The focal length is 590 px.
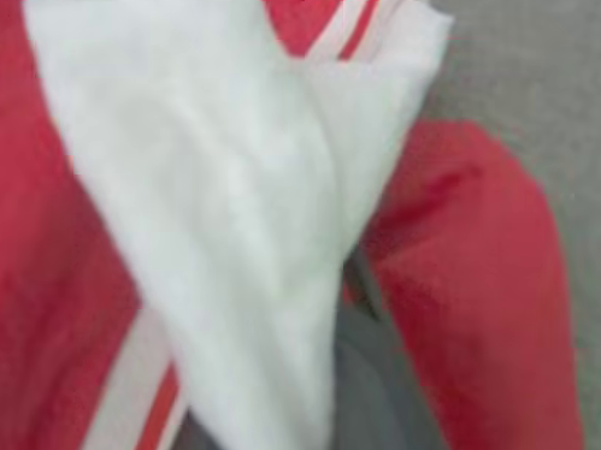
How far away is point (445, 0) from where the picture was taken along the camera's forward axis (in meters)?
0.156

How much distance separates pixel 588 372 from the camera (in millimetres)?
126

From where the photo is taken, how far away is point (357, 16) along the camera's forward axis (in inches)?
5.06

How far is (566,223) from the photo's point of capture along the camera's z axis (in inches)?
5.35

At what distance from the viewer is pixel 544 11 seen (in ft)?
0.504

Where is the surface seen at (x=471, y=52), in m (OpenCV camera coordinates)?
(0.044, -0.045, 0.151)

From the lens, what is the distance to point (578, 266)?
0.436ft

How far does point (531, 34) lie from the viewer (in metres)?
0.152

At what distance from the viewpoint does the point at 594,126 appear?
143mm

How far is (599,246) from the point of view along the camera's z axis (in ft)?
0.439
